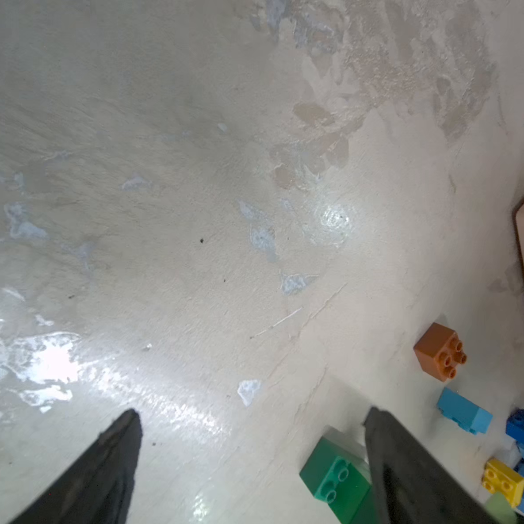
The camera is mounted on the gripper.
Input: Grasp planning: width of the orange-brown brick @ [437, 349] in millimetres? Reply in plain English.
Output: For the orange-brown brick @ [437, 349], the width is 36 mm.
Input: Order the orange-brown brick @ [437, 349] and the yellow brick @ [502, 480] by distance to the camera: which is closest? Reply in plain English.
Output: Looking at the orange-brown brick @ [437, 349] and the yellow brick @ [502, 480], the camera sits closer to the orange-brown brick.
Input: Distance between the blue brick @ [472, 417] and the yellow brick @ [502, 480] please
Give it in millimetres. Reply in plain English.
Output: Measured point to point, the blue brick @ [472, 417] and the yellow brick @ [502, 480] are 161 mm apart.
